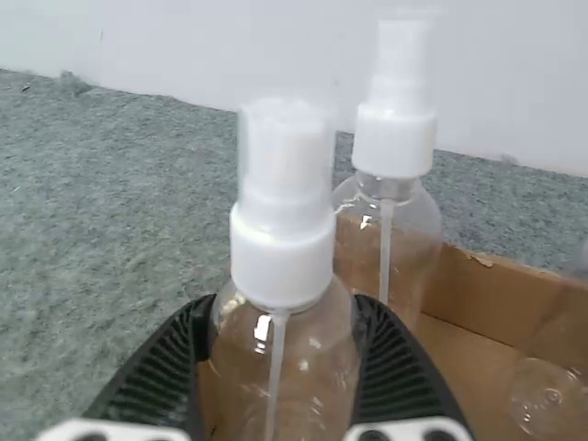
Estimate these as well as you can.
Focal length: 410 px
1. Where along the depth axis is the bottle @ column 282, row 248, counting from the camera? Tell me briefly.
In camera coordinates, the bottle @ column 282, row 248 has a depth of 8.8 centimeters.
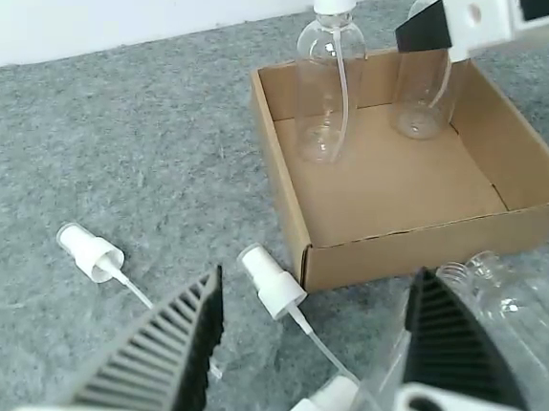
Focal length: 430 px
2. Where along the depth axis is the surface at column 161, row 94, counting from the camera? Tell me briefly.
In camera coordinates, the surface at column 161, row 94 has a depth of 40.0 centimeters.
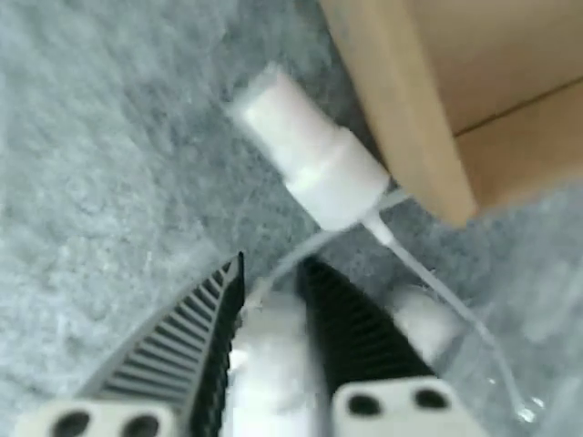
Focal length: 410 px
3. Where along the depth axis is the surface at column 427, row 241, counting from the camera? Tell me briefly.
In camera coordinates, the surface at column 427, row 241 has a depth of 14.4 centimeters.
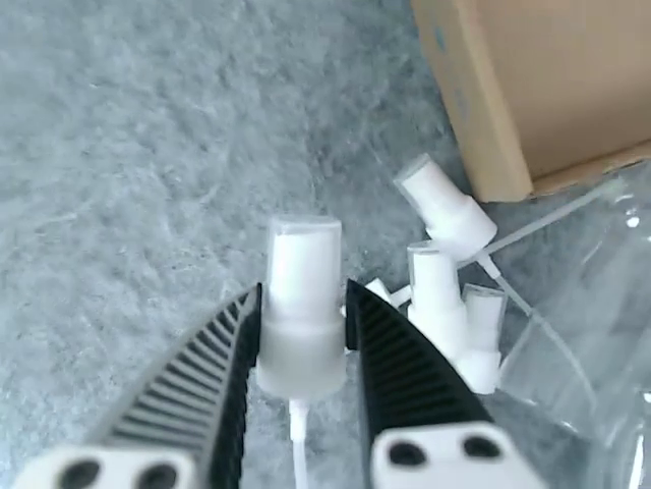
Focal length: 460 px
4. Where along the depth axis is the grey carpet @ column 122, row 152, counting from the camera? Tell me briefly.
In camera coordinates, the grey carpet @ column 122, row 152 has a depth of 21.6 centimeters.
